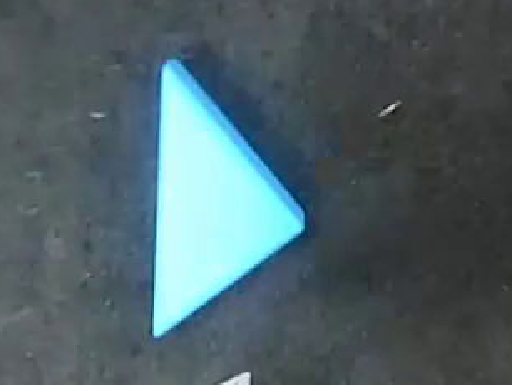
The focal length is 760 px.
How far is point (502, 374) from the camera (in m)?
0.146
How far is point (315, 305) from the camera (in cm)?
13.8
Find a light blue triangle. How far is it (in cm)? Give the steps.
Position in the image: (211, 208)
Edges: (156, 198), (297, 201)
Size in pixels = sqrt((297 - 156)^2 + (201 - 198)^2) = 141 px
Actual size ≈ 2.3 cm
Distance = focal length * actual size / size in pixels = 760 * 2.3 / 141 = 12.4 cm
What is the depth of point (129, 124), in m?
0.122
